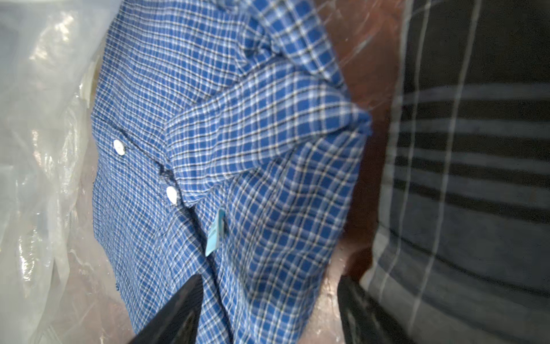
[request] Estimate depth: pixel (289, 143). Tell me briefly.
[reply] 84 millimeters.
[request] Ranking pixel (97, 188) and pixel (188, 62) by distance from the camera, which comes out farther? Answer in a sentence.
[reply] Pixel (97, 188) is further away.
[request] Need the closer of pixel (145, 183) and pixel (335, 239) to the camera. Answer in a sentence.
[reply] Pixel (335, 239) is in front.
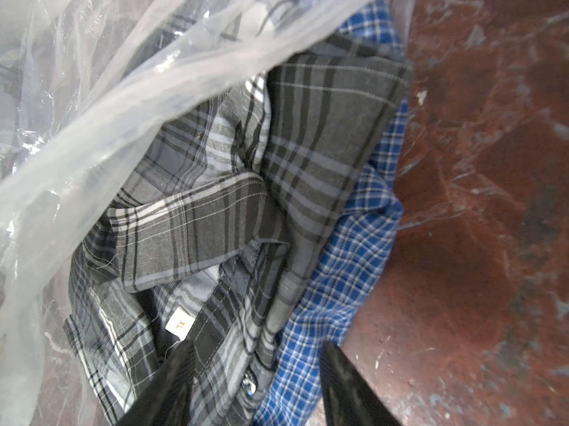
[request] Estimate depth: the XL label located at (180, 322). Tell me briefly.
[reply] 163 millimeters.
[request] Ranking pixel (4, 158) and pixel (240, 409) by distance from the camera, which comes out farther? Answer in a sentence.
[reply] Pixel (4, 158) is further away.
[request] Need the closer of pixel (347, 401) and pixel (215, 108) to the camera. Answer in a sentence.
[reply] Pixel (347, 401) is in front.
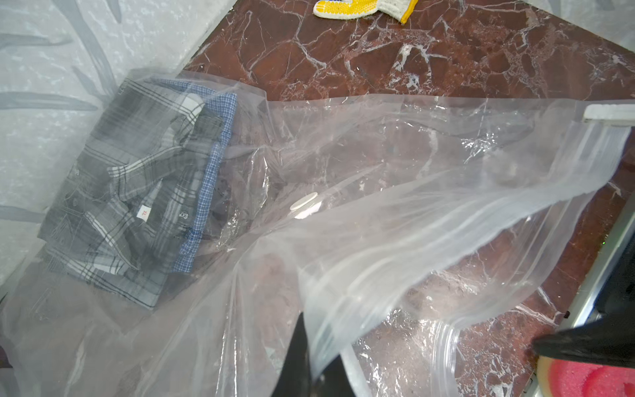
[request] Estimate depth: the shirt located at (137, 192). Tell me briefly.
[reply] 334 millimeters.
[request] Ranking pixel (276, 115) and pixel (488, 286) by distance from the camera, which comes out farther? Answer in a sentence.
[reply] Pixel (276, 115) is further away.
